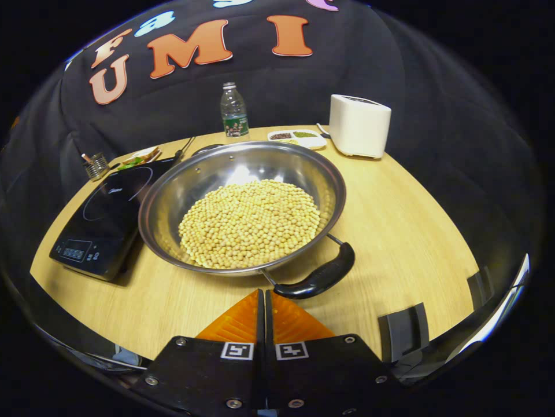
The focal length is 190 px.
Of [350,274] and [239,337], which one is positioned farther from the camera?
[350,274]

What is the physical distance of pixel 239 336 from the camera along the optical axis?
2.98 inches

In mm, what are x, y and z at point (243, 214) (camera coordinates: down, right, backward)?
(8, -46, -251)

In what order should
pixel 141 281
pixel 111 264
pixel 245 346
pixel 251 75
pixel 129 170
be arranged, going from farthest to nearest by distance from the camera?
pixel 251 75, pixel 129 170, pixel 141 281, pixel 111 264, pixel 245 346

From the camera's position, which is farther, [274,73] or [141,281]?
[274,73]

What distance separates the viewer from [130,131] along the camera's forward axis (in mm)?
593

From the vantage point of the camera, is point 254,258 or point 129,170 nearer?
point 254,258

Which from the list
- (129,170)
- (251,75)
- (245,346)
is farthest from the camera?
(251,75)

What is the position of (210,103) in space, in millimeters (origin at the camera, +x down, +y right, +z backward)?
(-476, -254, -592)

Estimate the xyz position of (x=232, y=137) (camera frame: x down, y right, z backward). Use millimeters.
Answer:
(-195, -106, -409)

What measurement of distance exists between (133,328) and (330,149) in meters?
0.565

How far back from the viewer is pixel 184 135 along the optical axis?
66.7cm

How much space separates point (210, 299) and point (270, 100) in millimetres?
749

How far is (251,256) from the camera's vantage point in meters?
0.198

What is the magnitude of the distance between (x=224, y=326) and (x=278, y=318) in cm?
3.5

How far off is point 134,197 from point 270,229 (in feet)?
0.798

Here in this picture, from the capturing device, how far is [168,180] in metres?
0.241

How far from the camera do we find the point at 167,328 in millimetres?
129

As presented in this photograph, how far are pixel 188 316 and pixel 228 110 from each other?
0.438 metres

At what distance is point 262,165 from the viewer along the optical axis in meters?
0.306

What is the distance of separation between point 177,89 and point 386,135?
759 millimetres

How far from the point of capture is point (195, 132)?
67.0 centimetres

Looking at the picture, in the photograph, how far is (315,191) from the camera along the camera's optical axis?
0.256 meters
